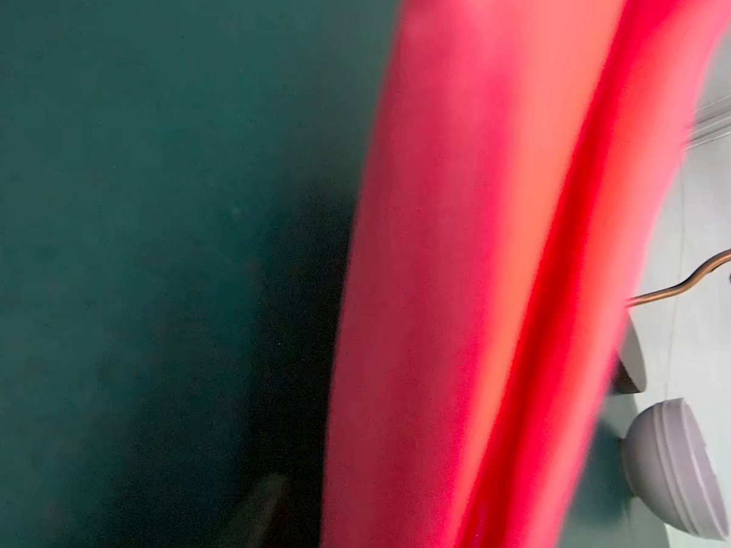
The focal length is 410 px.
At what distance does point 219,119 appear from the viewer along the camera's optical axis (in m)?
0.146

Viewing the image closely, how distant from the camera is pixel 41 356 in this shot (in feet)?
0.292

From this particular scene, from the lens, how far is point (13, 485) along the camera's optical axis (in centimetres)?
8.0

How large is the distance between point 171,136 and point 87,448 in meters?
0.086

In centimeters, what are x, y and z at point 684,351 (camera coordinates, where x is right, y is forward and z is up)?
(42.6, 55.2, -9.7)

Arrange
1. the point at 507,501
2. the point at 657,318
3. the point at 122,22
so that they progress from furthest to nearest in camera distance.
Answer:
the point at 657,318, the point at 122,22, the point at 507,501

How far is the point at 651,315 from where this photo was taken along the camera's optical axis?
0.593m

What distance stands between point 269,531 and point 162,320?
2.36 inches

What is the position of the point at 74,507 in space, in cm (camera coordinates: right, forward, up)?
(-6.2, 8.6, -4.6)

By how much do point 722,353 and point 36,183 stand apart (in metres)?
0.693

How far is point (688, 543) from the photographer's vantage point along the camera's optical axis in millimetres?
485

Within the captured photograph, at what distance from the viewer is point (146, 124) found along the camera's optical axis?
4.88 inches

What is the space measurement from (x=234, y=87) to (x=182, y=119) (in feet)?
0.102

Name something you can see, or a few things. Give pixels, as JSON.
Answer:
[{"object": "fabric", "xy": [468, 293]}]

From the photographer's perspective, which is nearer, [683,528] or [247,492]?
[247,492]

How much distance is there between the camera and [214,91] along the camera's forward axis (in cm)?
14.8

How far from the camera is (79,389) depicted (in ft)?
0.304

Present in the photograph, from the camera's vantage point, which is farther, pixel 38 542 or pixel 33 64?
pixel 33 64
